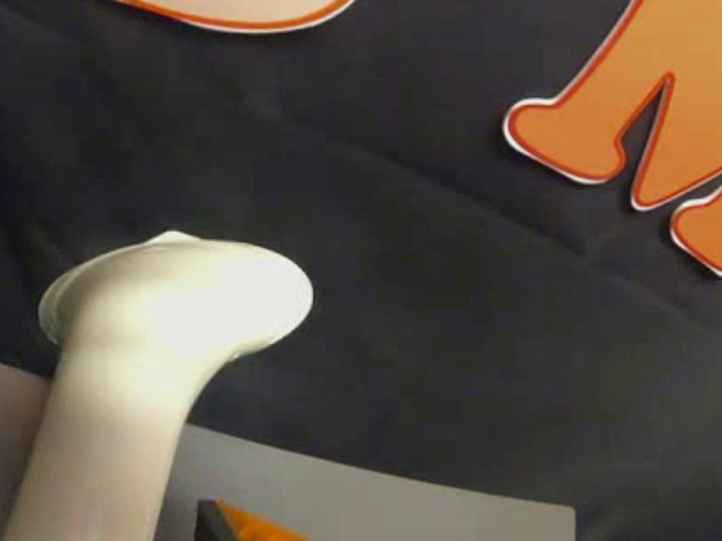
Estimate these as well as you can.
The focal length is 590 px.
**Question:** How far back from the lens is the spot at (223, 80)?
**Answer:** approximately 482 millimetres

**Question:** How far off is the spot at (552, 266) from whoever took this picture?
**Answer:** approximately 584 millimetres

**Question:** Kindly provide the distance between the spot at (272, 104) and the spot at (552, 266).
**Answer:** approximately 324 millimetres

